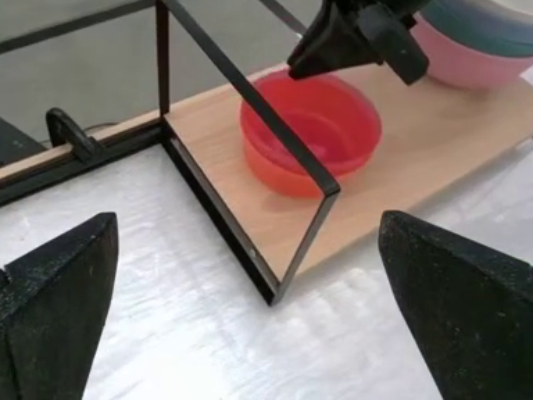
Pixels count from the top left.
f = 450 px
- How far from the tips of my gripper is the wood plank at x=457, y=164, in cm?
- about 40.2 centimetres
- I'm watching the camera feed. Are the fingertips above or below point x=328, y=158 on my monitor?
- below
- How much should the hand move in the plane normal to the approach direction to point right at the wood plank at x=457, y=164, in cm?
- right: 23.1 centimetres / down: 10.4 centimetres
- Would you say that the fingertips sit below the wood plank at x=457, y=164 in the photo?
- yes
